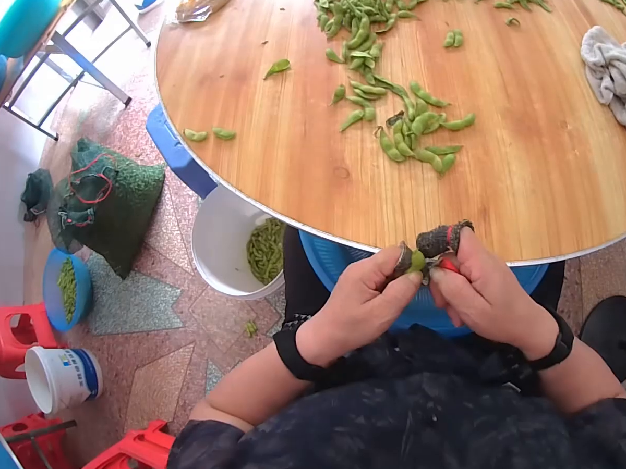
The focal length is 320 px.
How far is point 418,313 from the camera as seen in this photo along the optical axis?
16.18 inches

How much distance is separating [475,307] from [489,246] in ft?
0.344

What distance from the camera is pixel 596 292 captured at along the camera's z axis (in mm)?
840

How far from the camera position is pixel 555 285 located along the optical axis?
1.550 feet

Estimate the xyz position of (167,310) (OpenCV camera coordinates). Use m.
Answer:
(-0.624, 0.311, 1.227)

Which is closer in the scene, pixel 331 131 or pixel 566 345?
pixel 566 345

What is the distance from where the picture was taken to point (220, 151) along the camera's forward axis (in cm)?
39.5

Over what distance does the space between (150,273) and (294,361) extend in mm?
1230

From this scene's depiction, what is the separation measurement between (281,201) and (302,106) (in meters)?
0.126

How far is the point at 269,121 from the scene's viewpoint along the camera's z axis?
15.26 inches

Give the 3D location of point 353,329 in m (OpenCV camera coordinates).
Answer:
(0.033, 0.082, 0.265)

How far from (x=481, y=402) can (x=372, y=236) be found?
0.648 ft

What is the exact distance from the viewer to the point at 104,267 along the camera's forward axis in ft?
4.452

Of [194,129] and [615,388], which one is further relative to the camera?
[194,129]

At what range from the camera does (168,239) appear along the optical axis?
128.8cm

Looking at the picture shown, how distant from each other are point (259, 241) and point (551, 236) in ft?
3.156

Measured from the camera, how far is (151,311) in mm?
1246

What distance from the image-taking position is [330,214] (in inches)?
13.65

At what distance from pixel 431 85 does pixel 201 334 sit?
1162 mm

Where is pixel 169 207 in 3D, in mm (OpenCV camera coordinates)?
(-635, -115, 1302)
